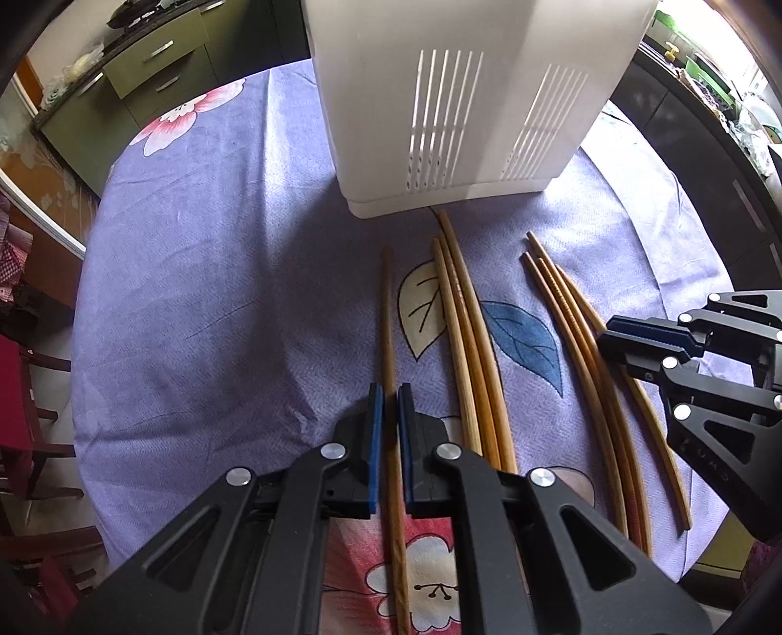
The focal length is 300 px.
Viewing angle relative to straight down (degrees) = 18
